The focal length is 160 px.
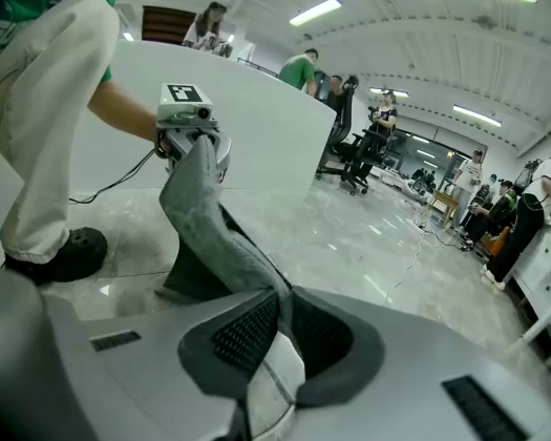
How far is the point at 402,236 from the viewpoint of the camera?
33.99 inches

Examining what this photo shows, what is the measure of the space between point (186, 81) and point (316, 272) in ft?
2.617

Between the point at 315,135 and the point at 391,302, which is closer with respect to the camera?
the point at 391,302

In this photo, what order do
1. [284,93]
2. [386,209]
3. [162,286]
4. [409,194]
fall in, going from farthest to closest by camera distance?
[409,194]
[386,209]
[284,93]
[162,286]

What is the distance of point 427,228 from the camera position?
124.8 centimetres

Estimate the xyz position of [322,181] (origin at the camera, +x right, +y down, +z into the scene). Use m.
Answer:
(0.483, -0.403, 1.561)

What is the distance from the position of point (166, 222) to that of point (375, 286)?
2.289ft

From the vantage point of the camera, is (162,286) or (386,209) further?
(386,209)

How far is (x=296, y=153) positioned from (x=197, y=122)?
2.453 ft

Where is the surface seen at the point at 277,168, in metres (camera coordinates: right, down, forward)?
(0.010, -0.293, 0.875)

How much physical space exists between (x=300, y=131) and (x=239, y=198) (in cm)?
50.5

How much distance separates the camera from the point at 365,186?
1625mm

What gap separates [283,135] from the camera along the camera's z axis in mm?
773

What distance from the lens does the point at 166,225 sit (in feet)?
1.494

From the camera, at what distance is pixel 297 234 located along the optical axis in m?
0.593

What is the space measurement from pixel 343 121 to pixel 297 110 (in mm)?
910

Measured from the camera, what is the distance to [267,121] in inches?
26.85

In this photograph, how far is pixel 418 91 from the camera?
8.024 ft

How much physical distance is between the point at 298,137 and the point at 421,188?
5018 mm

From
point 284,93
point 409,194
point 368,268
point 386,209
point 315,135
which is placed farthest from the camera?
point 409,194

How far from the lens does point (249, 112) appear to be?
2.029 ft

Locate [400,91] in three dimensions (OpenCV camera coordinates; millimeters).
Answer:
(3141, -3276, 2648)
